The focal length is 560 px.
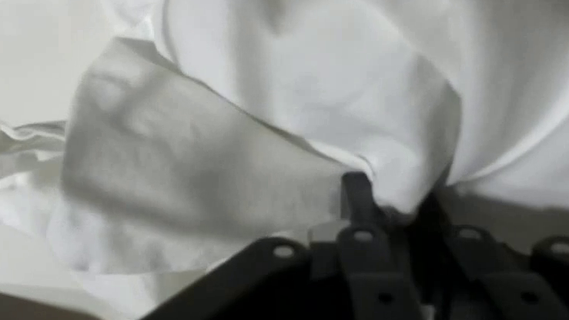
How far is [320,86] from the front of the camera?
0.149 meters

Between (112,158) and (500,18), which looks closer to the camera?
(500,18)

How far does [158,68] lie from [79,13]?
46mm

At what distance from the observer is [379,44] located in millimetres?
137

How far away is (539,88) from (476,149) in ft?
0.068

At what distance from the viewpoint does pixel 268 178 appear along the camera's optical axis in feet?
0.551

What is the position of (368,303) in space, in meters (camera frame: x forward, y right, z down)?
(0.098, 0.015, 0.025)

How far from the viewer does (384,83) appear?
0.138m

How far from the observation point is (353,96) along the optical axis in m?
0.145

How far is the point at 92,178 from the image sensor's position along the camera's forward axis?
0.168 m

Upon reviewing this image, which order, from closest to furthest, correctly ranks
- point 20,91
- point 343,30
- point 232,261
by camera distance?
point 232,261
point 343,30
point 20,91

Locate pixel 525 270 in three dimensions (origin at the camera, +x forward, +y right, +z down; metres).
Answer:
(0.118, 0.050, 0.023)

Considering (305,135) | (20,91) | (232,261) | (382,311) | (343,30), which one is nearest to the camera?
(382,311)

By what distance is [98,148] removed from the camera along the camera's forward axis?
0.554ft

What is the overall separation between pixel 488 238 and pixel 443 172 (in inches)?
0.85

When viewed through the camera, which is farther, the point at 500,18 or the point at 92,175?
the point at 92,175

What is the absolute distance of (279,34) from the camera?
0.489 feet

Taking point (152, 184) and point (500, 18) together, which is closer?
point (500, 18)

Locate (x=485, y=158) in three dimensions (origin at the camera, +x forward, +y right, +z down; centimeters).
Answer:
(14.1, 5.0, -0.1)

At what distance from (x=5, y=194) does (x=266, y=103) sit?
0.351 ft

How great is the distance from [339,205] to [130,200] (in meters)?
0.062

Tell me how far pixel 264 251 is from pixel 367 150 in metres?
0.044

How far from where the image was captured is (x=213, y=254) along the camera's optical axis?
168 millimetres
